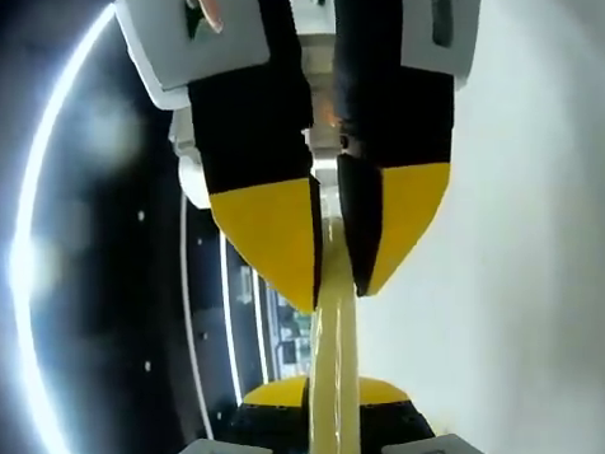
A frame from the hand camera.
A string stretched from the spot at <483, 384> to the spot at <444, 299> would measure six centimetres.
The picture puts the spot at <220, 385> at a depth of three hundred seventy-one centimetres.
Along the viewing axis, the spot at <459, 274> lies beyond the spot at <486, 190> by three centimetres.
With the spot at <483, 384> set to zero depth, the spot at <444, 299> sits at five centimetres.
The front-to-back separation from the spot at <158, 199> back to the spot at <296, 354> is two hundred nine centimetres.
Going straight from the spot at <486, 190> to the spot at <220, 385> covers four hundred sixty-six centimetres.
